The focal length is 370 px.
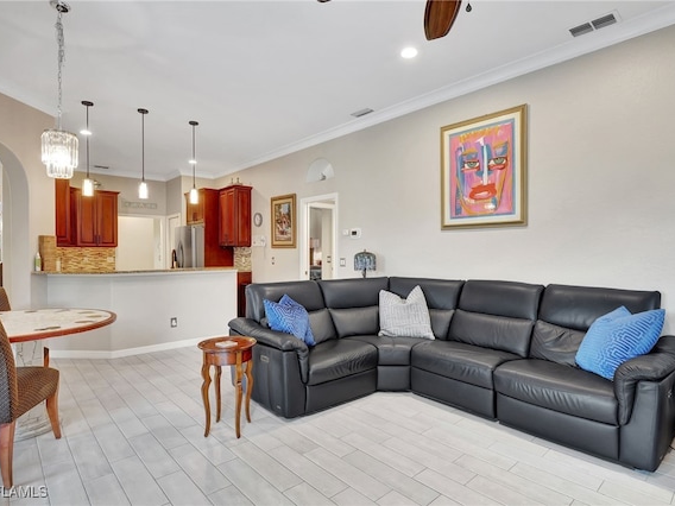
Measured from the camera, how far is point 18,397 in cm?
215

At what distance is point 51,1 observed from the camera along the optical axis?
8.33ft

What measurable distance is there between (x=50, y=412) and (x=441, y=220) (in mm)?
3763

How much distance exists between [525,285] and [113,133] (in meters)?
5.78

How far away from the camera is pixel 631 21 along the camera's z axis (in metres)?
2.73

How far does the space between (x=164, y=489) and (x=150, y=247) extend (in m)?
8.96

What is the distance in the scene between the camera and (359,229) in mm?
5010

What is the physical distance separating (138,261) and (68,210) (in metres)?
3.98

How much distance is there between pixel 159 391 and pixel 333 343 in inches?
66.5

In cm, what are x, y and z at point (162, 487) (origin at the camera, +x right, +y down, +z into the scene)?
(-95, 128, 203)

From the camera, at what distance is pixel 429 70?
3550 millimetres

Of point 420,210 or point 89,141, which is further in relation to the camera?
point 89,141

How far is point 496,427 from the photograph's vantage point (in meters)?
2.69

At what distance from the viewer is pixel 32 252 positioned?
4.33 meters

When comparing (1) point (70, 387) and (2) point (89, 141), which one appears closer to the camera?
(1) point (70, 387)

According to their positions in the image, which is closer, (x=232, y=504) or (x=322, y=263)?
(x=232, y=504)

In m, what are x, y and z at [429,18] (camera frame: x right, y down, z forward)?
(0.41, -1.04, 1.62)

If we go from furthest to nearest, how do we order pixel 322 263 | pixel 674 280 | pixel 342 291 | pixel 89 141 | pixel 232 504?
pixel 322 263
pixel 89 141
pixel 342 291
pixel 674 280
pixel 232 504

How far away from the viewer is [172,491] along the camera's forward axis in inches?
78.6

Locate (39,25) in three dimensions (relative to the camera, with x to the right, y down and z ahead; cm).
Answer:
(-225, -173, 284)

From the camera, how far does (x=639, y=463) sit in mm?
2062

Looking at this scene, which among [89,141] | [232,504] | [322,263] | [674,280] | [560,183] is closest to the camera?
[232,504]

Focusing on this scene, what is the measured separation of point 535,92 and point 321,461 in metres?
3.53
